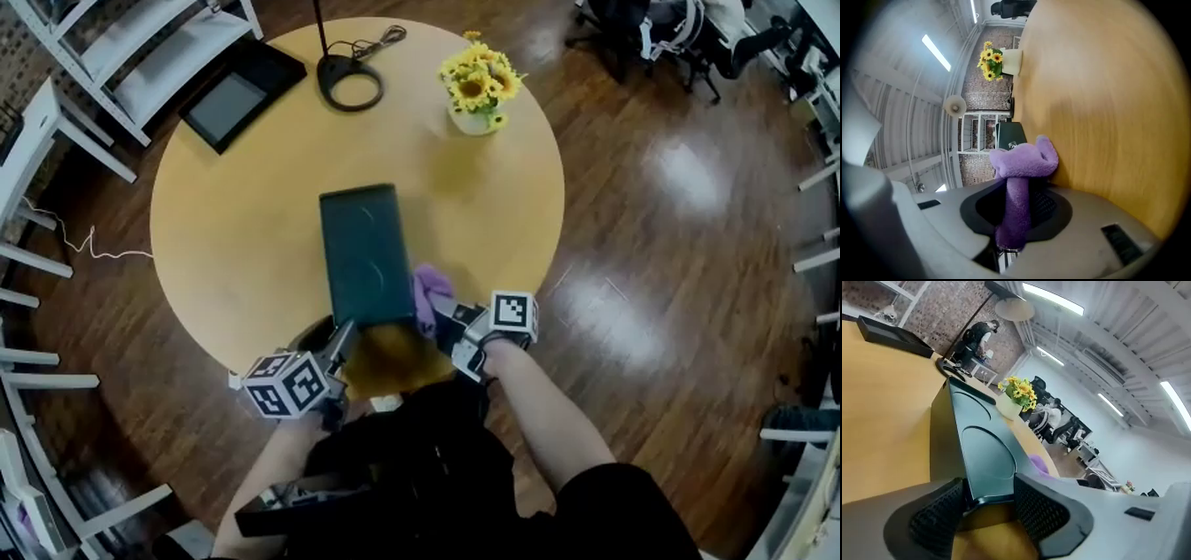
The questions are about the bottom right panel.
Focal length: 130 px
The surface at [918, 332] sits 5.5 feet from the camera.
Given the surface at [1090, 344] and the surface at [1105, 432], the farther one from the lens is the surface at [1105, 432].
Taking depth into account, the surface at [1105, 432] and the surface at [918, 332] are 20.9 feet apart.
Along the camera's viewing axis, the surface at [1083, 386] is 16.0 feet out.
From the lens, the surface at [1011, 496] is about 0.4 feet away.
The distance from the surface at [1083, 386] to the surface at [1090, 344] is 6.5 feet.
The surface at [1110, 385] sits 12.9 feet from the camera.
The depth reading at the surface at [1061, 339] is 12.0 feet.
